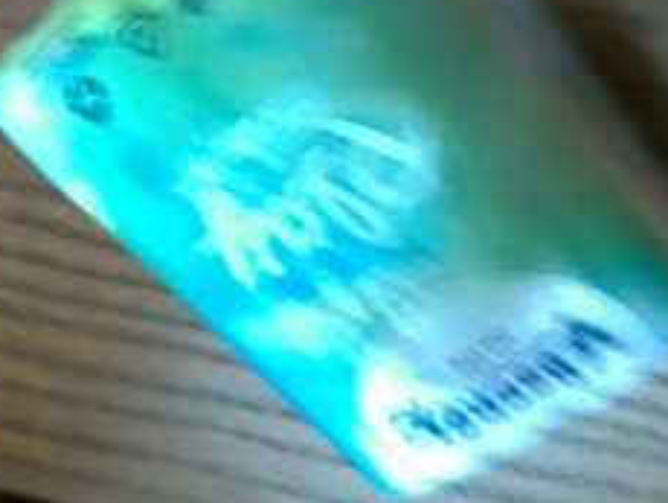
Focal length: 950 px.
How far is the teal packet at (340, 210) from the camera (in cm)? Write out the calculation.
Physical size ≈ 5.1 cm
Opposite edges: (224, 336), (537, 0)
Size in the image = √((537 − 224)² + (336 − 0)²) = 459 px
Depth = focal length × physical size ÷ size in the image = 950 × 5.1 ÷ 459 = 10.6 cm
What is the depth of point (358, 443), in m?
0.115
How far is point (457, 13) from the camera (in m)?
0.092
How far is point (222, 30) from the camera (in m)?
0.090
